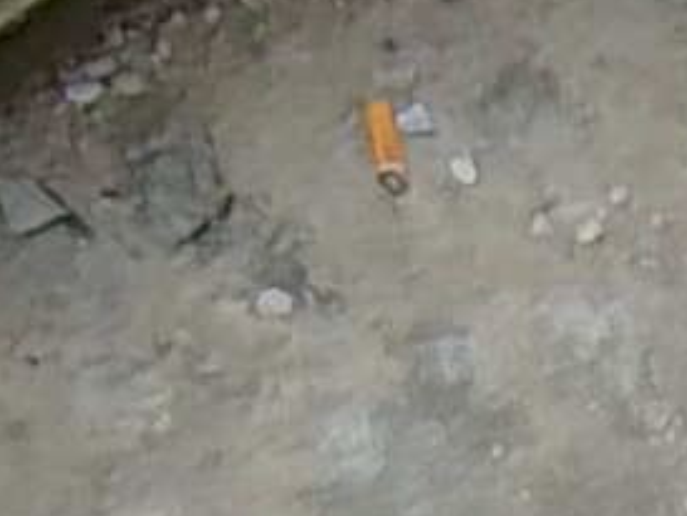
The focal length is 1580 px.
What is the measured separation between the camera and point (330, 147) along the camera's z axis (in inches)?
21.73

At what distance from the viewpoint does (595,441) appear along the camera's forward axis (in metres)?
0.503

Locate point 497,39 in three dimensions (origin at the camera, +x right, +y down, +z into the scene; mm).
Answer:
(55, -78, 566)

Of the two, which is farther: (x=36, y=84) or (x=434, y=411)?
(x=36, y=84)

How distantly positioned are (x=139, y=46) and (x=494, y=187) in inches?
5.31

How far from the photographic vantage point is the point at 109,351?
529 millimetres

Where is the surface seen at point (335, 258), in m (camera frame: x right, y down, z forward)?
(-0.002, 0.000, 0.537)

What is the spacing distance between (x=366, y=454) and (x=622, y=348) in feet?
0.297

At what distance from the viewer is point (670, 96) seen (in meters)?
0.552

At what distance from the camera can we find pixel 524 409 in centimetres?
50.8

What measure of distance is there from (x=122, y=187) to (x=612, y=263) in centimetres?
17.0

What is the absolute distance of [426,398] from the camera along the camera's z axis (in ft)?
1.674

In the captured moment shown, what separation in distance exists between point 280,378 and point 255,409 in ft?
0.042

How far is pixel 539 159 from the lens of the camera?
1.792 feet

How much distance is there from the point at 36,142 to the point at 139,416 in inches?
4.17

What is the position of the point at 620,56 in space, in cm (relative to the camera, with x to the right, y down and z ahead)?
(9.8, -7.1, 55.8)

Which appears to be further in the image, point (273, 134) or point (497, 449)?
point (273, 134)

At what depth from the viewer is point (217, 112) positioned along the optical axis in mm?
558

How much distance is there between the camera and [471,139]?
55.2cm

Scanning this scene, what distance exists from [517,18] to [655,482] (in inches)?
6.95
